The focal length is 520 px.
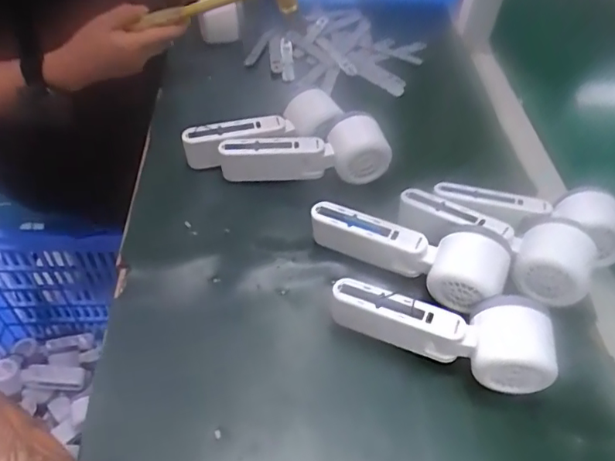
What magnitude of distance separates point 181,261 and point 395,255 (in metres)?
0.186

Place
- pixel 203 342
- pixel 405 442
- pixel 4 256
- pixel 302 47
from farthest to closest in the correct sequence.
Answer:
pixel 4 256 → pixel 302 47 → pixel 203 342 → pixel 405 442

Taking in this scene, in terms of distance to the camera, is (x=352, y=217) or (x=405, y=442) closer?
(x=405, y=442)

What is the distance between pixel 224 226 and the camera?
1.577ft

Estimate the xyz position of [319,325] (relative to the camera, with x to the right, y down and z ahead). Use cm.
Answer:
(0.9, 7.6, 41.8)

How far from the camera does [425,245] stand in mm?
418

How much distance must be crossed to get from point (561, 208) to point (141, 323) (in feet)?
1.206

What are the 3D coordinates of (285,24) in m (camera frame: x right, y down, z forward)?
(-0.026, -0.252, 0.634)

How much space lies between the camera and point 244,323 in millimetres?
415

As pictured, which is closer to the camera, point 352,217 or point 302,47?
point 352,217

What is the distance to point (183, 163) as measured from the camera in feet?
1.680

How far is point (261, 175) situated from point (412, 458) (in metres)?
0.282

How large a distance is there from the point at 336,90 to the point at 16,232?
0.558 metres

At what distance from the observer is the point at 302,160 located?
496 mm

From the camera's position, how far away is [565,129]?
90.2 cm

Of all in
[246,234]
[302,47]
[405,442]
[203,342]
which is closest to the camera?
[405,442]

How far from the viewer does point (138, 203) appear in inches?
19.21

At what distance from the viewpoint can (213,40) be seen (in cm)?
62.6

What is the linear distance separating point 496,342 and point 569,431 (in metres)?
0.088

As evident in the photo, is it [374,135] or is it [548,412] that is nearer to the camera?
[548,412]

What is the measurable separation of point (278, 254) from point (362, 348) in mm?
117

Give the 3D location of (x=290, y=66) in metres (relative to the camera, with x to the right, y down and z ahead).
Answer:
(-0.021, -0.204, 0.647)

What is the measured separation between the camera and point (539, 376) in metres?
0.367
